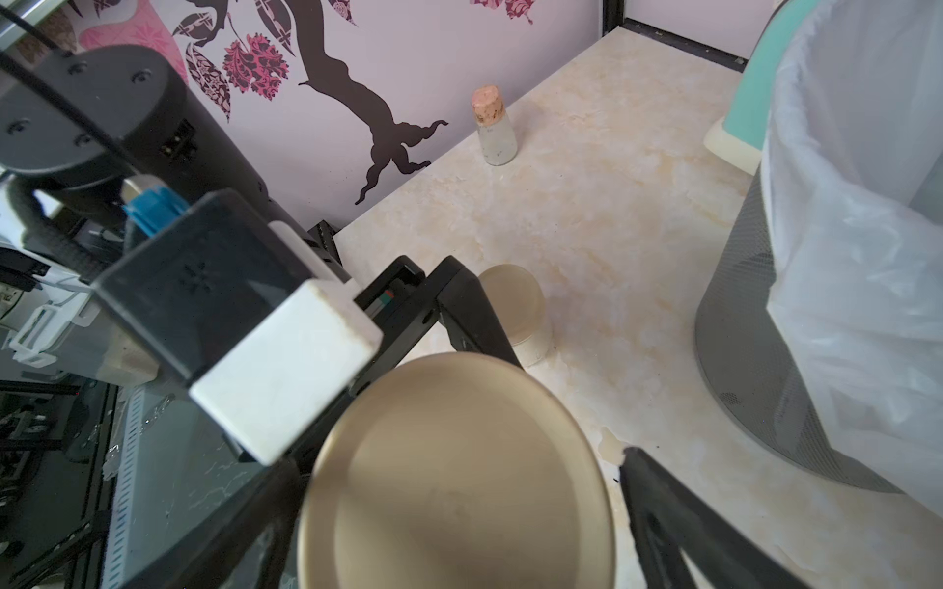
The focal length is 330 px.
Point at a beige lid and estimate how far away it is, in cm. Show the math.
Pixel: (457, 489)
Edge pixels: (314, 470), (599, 470)
Apparent span = 599 - 314 = 285 px
Real span: about 7.7 cm
Distance from the camera = focal length * real span / apparent span = 330 * 7.7 / 285 = 8.9 cm
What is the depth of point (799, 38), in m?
0.16
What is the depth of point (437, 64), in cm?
61.1
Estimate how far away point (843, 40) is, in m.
0.18
